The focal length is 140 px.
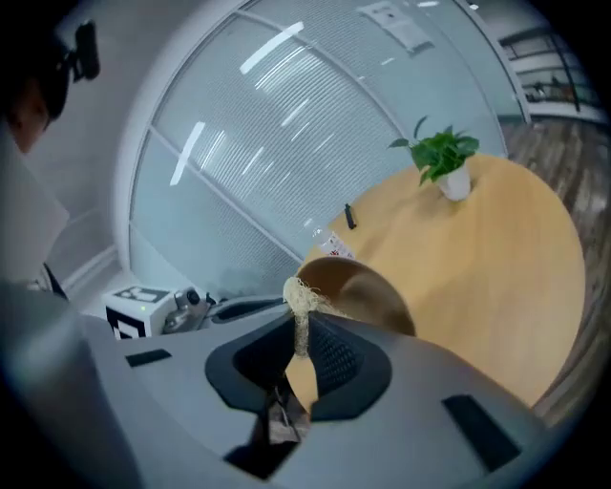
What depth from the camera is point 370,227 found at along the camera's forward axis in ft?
1.773

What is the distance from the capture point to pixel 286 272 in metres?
1.232

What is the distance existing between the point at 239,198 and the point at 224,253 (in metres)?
0.533

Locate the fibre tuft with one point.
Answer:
[301, 297]

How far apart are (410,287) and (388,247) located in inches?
6.17

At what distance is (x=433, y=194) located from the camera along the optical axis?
0.360 m

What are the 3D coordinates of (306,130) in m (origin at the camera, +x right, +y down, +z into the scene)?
(0.008, -0.659, 0.725)

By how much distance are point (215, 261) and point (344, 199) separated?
1231mm

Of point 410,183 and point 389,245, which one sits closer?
point 389,245

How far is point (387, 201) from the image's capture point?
56.5 cm

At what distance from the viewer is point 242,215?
3.196 ft

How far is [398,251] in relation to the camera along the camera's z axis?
1.183 feet

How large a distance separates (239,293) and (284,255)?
73.8cm

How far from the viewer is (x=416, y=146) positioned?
0.304 meters

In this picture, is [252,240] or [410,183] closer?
[410,183]

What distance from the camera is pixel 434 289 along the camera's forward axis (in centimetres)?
22.0

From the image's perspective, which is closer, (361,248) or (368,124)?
(361,248)

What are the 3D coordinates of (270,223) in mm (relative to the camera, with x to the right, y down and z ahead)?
(-250, -129, 1011)
